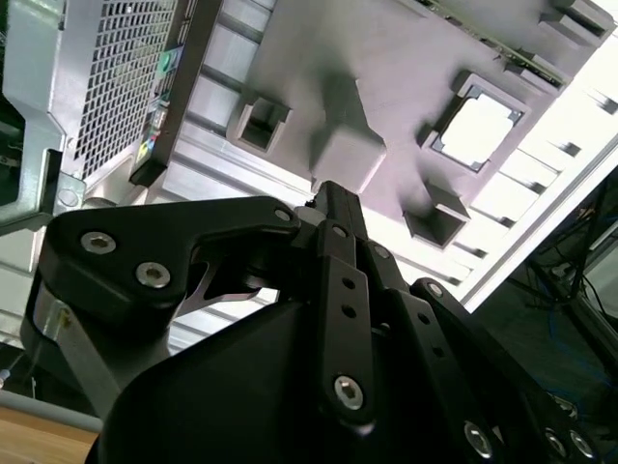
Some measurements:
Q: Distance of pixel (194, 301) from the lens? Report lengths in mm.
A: 99
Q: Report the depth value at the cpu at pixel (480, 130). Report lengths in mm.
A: 290
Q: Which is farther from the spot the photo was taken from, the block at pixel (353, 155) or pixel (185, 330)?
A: pixel (185, 330)
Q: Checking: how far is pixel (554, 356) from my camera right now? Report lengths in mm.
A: 1624
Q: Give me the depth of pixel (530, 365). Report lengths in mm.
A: 1660
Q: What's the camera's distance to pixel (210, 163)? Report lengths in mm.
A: 336
